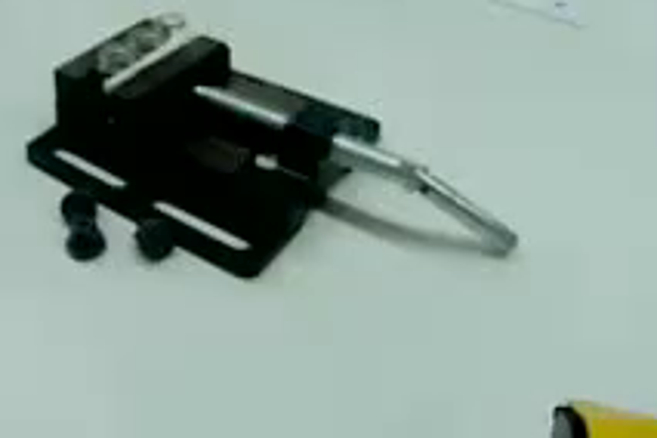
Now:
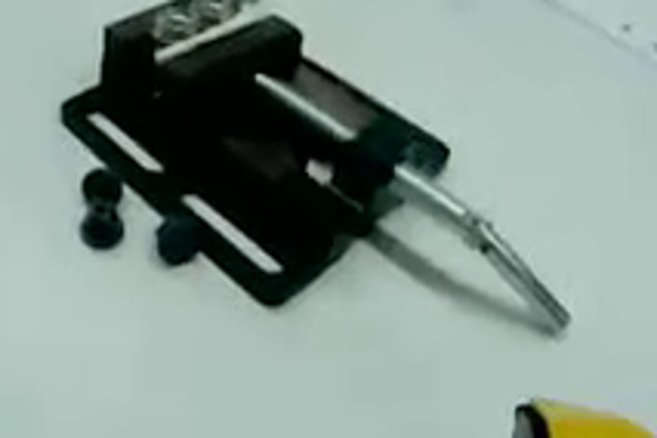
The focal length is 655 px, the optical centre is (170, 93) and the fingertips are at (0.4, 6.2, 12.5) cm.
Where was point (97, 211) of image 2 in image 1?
[79, 227]
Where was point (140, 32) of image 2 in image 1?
[86, 69]
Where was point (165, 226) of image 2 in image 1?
[141, 230]
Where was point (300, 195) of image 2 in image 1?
[255, 181]
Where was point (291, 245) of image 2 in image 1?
[254, 224]
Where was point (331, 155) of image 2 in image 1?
[274, 147]
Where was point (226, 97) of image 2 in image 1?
[173, 111]
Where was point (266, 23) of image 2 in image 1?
[196, 42]
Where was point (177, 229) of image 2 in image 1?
[152, 231]
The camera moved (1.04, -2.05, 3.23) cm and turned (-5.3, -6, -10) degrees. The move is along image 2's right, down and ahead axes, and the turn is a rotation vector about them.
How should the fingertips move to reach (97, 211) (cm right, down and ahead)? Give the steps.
Match in image 1: (79, 227)
Lens distortion: small
With the camera's turn undone = (79, 227) rotated by (5.3, 6, 10) degrees = (133, 153)
Disparity in y = 153 - 211 = -58 px
Pixels from centre = 153 - 93 = 60 px
Depth = (focal length * move down - pixels from centre * move ahead) / disparity = (655 * (-2.05) - 60 * 3.23) / (-58) = (-1342.75 - 193.8) / (-58) = -1536.55 / (-58) = 26.5 cm
Right of the camera = (x - centre x) * depth / focal length = (97 - 170) * 26.5 / 655 = -3.0 cm
Down from the camera = (y - centre y) * depth / focal length = (211 - 93) * 26.5 / 655 = 4.8 cm
Offset = (right, down, depth) - fingertips = (-3.0, 4.8, 26.5) - (0.4, 6.2, 12.5) = (-3.4, -1.4, 14.0) cm
Between the fingers? no
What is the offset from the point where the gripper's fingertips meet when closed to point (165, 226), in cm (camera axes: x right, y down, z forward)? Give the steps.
Match in image 1: (141, 230)
Lens distortion: small
With the camera's turn undone = (141, 230) rotated by (5.3, 6, 10) degrees = (191, 167)
Disparity in y = 167 - 226 = -59 px
Pixels from centre = 167 - 93 = 74 px
Depth = (focal length * move down - pixels from centre * move ahead) / disparity = (655 * (-2.05) - 74 * 3.23) / (-59) = (-1342.75 - 239.02) / (-59) = -1581.77 / (-59) = 26.8 cm
Right of the camera = (x - centre x) * depth / focal length = (165 - 170) * 26.8 / 655 = -0.2 cm
Down from the camera = (y - centre y) * depth / focal length = (226 - 93) * 26.8 / 655 = 5.4 cm
Offset = (right, down, depth) - fingertips = (-0.2, 5.4, 26.8) - (0.4, 6.2, 12.5) = (-0.6, -0.8, 14.3) cm
Between the fingers? no
